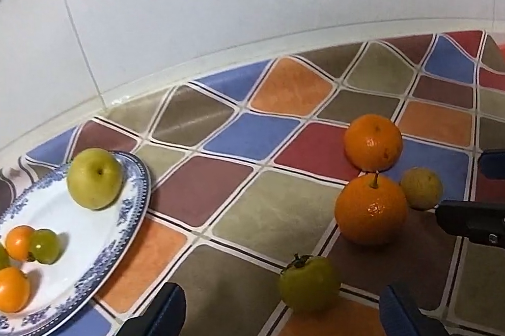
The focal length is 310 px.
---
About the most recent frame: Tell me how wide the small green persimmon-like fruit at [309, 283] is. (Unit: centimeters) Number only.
2.9

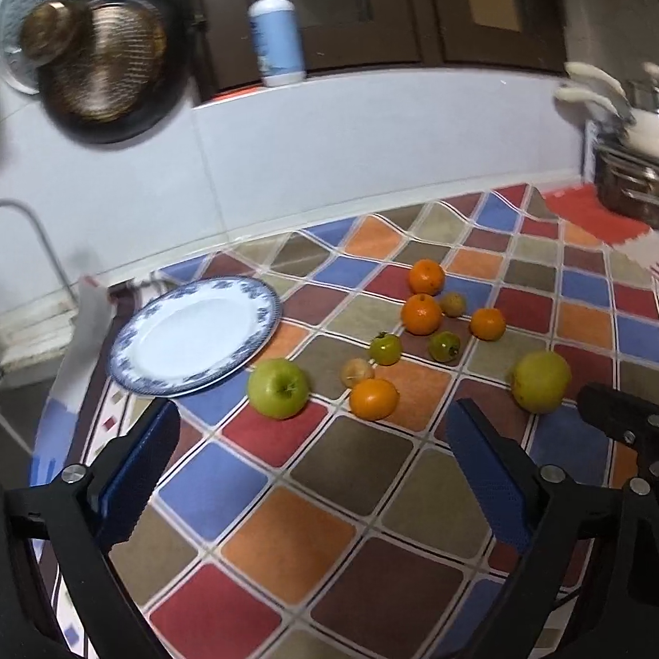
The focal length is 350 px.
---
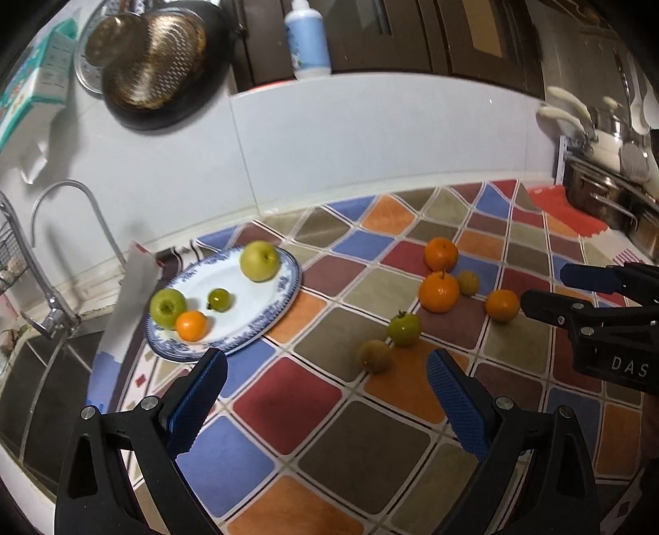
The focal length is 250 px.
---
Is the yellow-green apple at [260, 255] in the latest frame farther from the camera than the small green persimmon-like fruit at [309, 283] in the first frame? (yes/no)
yes

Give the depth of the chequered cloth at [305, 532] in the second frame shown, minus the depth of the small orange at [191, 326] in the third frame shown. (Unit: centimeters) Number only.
-4.2

